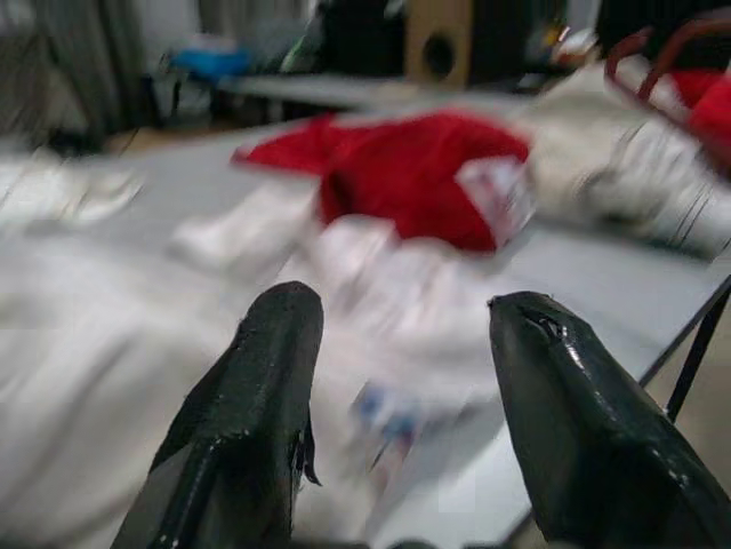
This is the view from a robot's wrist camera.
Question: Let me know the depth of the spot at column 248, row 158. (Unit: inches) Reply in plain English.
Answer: It's 24.2 in away.

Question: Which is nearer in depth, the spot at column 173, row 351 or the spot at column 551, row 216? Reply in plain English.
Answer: It's the spot at column 173, row 351.

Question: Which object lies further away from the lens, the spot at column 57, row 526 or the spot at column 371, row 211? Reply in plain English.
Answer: The spot at column 371, row 211 is more distant.

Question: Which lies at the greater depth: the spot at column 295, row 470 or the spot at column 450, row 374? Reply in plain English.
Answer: The spot at column 450, row 374, I'd say.

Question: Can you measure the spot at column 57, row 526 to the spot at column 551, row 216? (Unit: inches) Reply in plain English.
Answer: Roughly 15.7 in.

